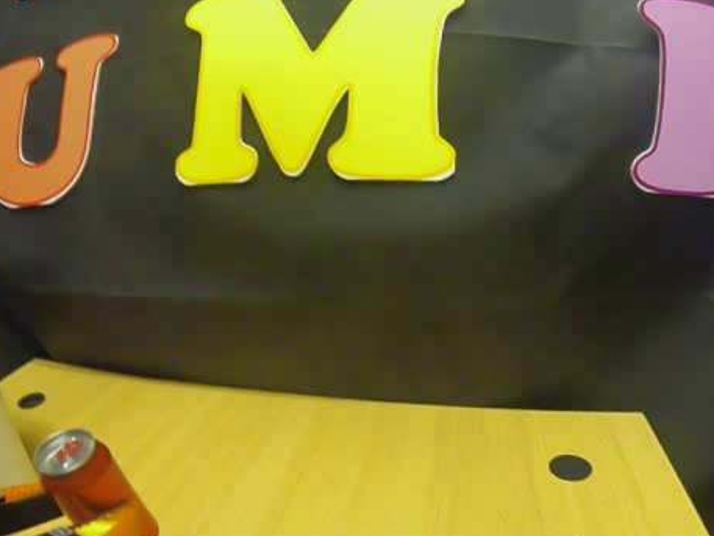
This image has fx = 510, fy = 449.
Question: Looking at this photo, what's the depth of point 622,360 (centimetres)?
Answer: The camera is 60.0 cm from point 622,360.

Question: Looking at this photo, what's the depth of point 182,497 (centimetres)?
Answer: The camera is 49.2 cm from point 182,497.

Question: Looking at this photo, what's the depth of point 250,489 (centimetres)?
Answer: The camera is 51.0 cm from point 250,489.

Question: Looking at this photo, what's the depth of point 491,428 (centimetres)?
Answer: The camera is 62.0 cm from point 491,428.

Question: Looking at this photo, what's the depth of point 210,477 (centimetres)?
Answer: The camera is 53.0 cm from point 210,477.

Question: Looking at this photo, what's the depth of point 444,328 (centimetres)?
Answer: The camera is 63.6 cm from point 444,328.

